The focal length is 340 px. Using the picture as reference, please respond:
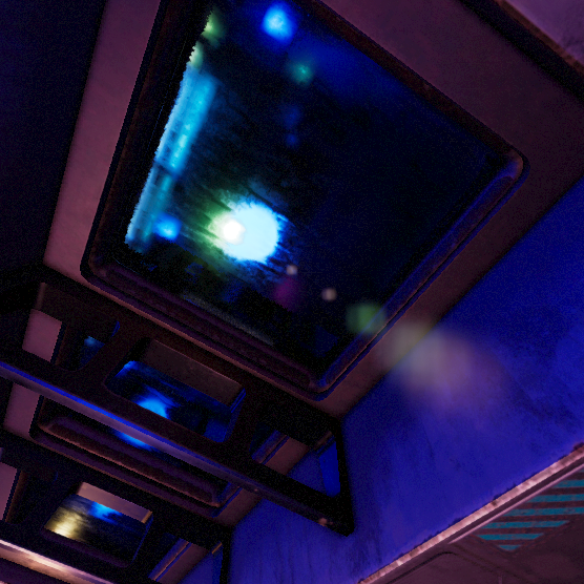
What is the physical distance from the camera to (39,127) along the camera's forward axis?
1.00m

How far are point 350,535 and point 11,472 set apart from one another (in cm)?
205

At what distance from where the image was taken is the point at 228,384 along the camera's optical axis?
1.43 metres

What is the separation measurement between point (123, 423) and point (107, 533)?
225 cm

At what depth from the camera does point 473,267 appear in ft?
3.64

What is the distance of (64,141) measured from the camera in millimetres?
1085

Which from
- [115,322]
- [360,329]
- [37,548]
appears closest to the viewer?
[115,322]

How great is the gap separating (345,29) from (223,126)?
50 cm

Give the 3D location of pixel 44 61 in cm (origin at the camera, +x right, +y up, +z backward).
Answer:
(-65, 61, -89)

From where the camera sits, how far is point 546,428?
809 millimetres

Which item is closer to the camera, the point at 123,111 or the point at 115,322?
the point at 123,111

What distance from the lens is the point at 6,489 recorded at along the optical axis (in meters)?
2.20

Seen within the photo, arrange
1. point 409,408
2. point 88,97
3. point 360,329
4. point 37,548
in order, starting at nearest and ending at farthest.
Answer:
point 88,97 < point 409,408 < point 360,329 < point 37,548

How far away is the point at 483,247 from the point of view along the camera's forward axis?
107 centimetres

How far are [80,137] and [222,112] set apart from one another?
1.50 feet

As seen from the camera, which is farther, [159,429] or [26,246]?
[26,246]

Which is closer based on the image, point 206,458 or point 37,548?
point 206,458

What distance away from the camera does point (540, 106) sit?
0.87 meters

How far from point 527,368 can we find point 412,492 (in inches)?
21.1

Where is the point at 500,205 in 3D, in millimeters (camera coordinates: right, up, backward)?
(658, 274, -1017)

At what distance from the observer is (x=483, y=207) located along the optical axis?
109 cm

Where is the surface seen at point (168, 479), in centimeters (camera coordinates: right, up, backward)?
(-73, -111, -209)

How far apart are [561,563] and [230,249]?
146cm
